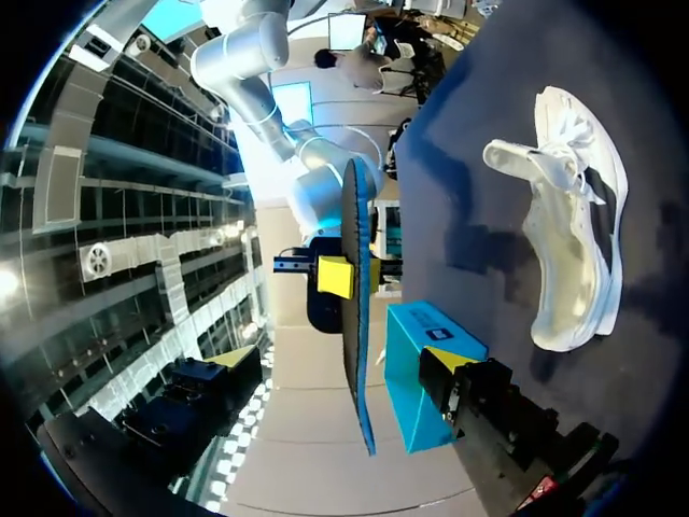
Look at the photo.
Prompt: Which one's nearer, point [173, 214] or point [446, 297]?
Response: Point [446, 297]

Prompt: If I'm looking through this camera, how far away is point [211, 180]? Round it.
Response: ~17 feet

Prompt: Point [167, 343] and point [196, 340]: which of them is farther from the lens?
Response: Point [196, 340]

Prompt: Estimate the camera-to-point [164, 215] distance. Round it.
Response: ~13 feet

